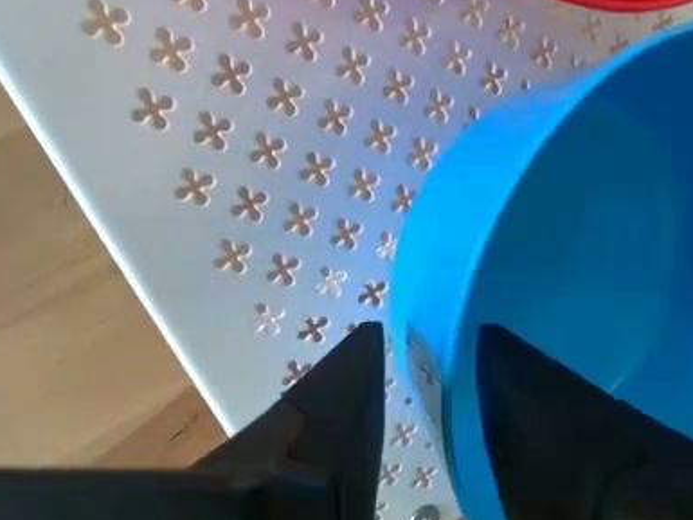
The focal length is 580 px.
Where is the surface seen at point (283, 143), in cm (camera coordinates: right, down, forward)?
(-1.3, -2.5, 12.6)

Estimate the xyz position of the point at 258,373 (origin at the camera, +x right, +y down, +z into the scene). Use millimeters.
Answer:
(-20, 26, 136)

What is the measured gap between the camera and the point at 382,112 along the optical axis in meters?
0.133

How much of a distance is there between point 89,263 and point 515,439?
0.738 feet

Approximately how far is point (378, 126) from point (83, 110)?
61 mm

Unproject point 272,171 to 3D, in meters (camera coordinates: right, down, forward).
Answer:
(-0.016, -0.019, 0.126)

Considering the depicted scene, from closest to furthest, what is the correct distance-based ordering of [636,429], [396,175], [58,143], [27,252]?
1. [636,429]
2. [58,143]
3. [396,175]
4. [27,252]

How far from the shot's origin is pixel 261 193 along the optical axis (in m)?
0.127

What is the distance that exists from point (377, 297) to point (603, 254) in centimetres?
6.3

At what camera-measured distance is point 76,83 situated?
0.351 feet

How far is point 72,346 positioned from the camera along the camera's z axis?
0.875 ft

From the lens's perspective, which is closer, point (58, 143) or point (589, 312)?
point (58, 143)

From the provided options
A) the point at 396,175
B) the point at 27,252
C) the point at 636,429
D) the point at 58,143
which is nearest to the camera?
the point at 636,429

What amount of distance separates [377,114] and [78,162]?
6.3 cm

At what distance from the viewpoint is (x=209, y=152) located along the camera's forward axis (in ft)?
0.392

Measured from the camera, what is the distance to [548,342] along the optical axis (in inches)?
6.05

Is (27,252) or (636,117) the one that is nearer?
(636,117)

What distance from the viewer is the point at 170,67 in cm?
11.3

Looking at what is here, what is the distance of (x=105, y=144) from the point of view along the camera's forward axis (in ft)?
0.366

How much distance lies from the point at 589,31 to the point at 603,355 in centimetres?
9.0

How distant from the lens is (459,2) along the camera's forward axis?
0.134 m

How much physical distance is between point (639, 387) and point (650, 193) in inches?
2.19
